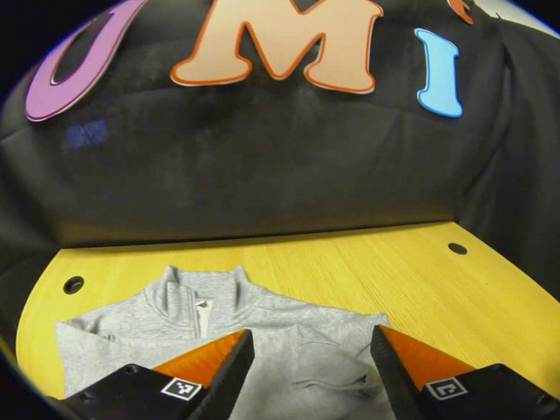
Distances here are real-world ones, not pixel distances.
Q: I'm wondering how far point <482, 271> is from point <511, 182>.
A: 30.9 centimetres
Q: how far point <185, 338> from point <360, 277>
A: 28.9 centimetres
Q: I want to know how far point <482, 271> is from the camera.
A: 35.2 centimetres
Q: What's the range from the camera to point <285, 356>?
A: 20.4 centimetres
